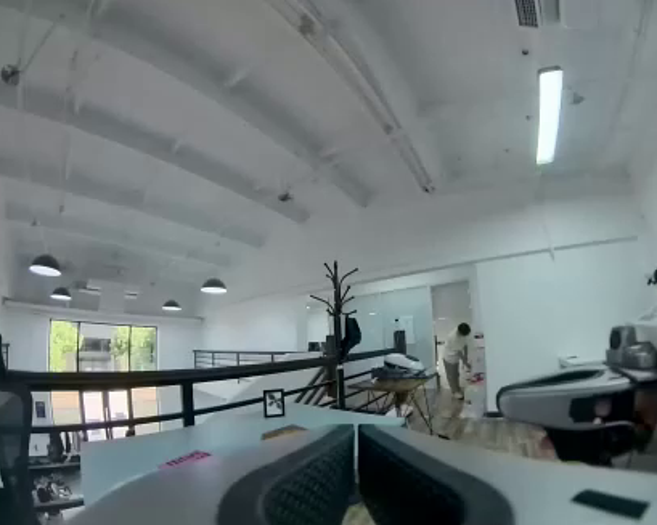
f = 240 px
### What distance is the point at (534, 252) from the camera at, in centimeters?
264.6cm

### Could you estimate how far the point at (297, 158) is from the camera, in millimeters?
3246mm

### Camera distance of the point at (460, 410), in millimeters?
2928mm

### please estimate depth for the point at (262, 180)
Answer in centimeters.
410.3cm

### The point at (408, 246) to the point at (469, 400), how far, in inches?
98.5in

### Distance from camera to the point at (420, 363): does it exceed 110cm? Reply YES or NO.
YES

